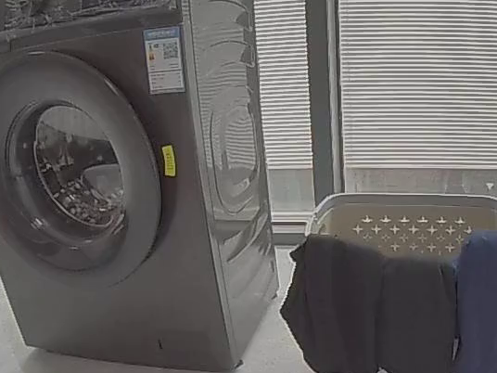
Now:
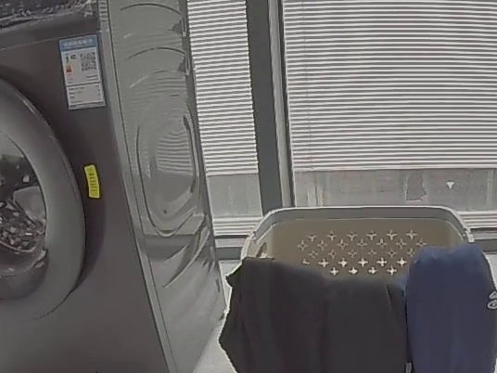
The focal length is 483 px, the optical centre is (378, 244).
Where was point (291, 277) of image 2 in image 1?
[351, 253]
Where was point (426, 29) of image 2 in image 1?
[475, 29]
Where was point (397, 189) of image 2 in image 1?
[443, 183]
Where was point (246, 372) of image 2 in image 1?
[305, 340]
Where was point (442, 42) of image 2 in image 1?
[491, 42]
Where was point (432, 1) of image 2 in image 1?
[482, 3]
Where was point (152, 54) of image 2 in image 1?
[224, 46]
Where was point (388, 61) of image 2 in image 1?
[439, 60]
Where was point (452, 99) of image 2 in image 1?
out of view
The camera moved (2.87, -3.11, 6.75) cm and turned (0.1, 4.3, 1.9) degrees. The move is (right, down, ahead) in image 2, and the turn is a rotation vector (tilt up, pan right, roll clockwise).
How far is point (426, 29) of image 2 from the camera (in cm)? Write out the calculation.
Match in image 1: (475, 29)
Lens distortion: too large to triangulate
Estimated depth: about 137.2 cm
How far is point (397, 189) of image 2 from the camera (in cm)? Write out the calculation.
Match in image 1: (443, 183)
Lens distortion: small
Corrected for the turn = (443, 183) rotated by (-0.1, -4.3, -1.9) degrees = (404, 183)
Parallax in x = 404 - 397 = 7 px, too small to triangulate
Estimated depth: about 157.3 cm
